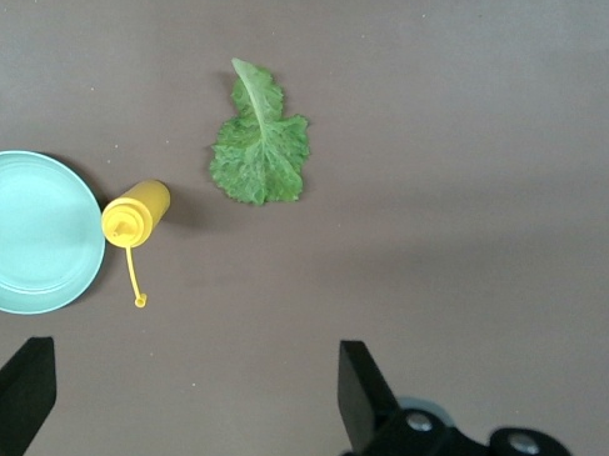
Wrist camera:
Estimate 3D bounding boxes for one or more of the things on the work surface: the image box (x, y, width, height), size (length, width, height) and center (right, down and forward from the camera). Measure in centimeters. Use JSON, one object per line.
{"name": "yellow squeeze bottle", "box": [101, 180, 69, 129], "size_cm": [9.6, 4.5, 15.6], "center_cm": [-16.9, 0.1, 49.3]}
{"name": "green lettuce leaf", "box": [209, 59, 101, 146], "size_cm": [15.3, 10.8, 3.7], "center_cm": [-4.5, -10.1, 54.7]}

